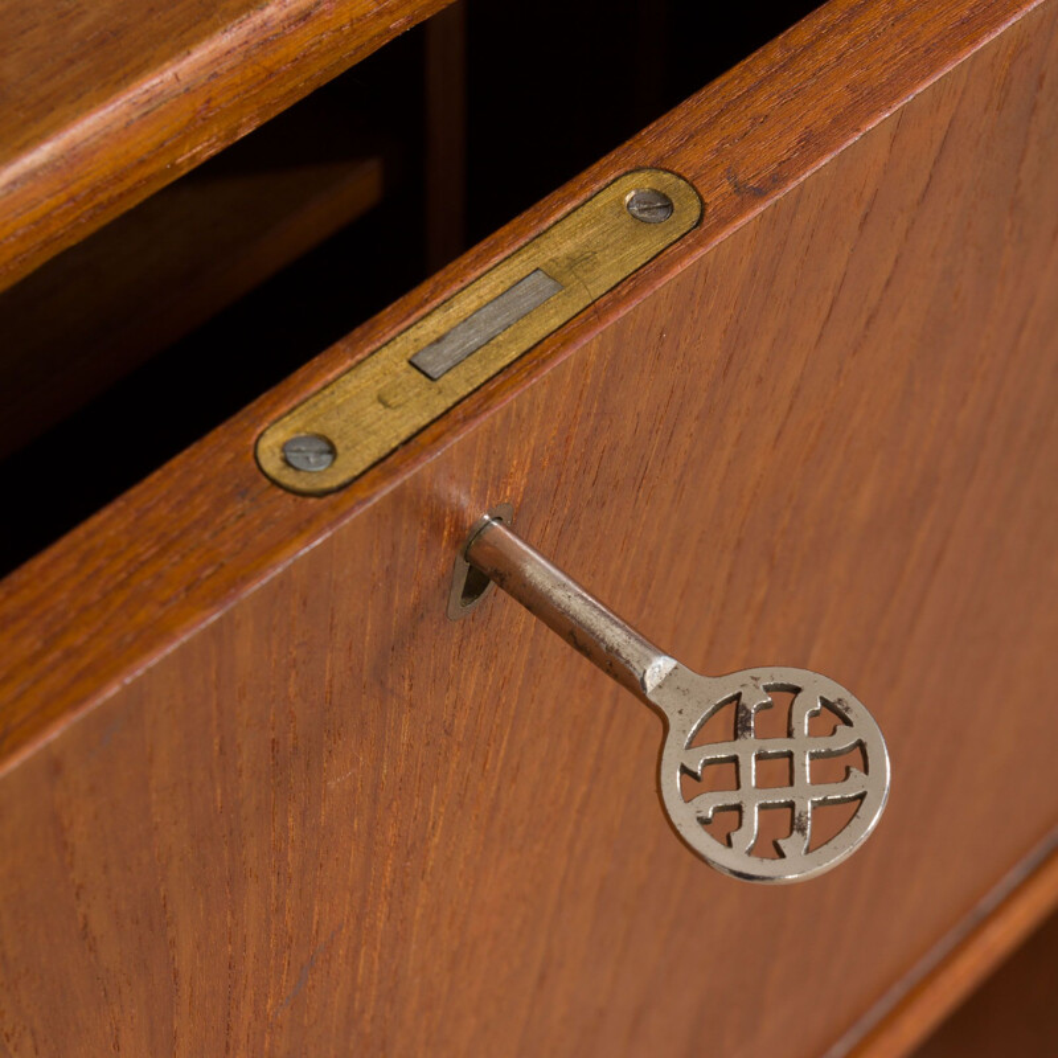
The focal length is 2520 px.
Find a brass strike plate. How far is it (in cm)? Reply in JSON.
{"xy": [475, 332], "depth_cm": 30.8}
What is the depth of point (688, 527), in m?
0.365
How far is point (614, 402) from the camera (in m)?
0.321
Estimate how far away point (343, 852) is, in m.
0.339
